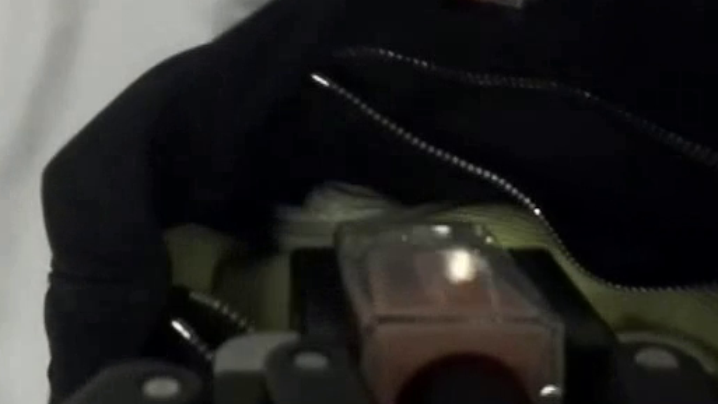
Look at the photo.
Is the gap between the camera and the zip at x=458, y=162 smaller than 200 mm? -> No
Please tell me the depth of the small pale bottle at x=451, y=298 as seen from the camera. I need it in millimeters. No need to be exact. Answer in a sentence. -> Seen from the camera, the small pale bottle at x=451, y=298 lies at a depth of 151 mm.
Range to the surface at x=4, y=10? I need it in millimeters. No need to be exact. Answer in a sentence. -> From the lens, the surface at x=4, y=10 is about 345 mm away.
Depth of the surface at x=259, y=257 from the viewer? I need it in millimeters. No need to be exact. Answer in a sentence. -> In camera coordinates, the surface at x=259, y=257 has a depth of 320 mm.
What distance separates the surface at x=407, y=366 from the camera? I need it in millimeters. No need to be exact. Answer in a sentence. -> Seen from the camera, the surface at x=407, y=366 lies at a depth of 142 mm.
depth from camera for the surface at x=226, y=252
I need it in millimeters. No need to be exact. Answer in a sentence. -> The surface at x=226, y=252 lies at roughly 324 mm from the camera.
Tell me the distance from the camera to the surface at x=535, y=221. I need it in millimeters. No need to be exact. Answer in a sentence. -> The distance between the lens and the surface at x=535, y=221 is 266 mm.
